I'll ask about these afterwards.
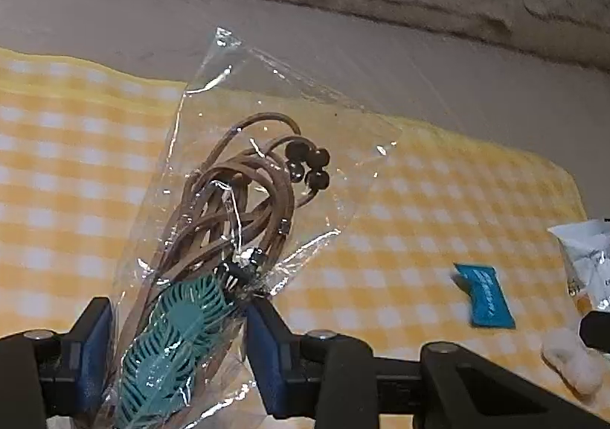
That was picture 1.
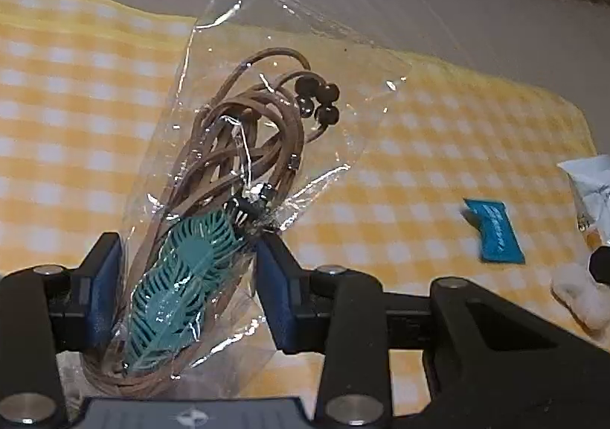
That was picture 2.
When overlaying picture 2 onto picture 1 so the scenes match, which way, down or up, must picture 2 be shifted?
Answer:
down
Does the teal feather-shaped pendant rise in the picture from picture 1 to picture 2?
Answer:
yes
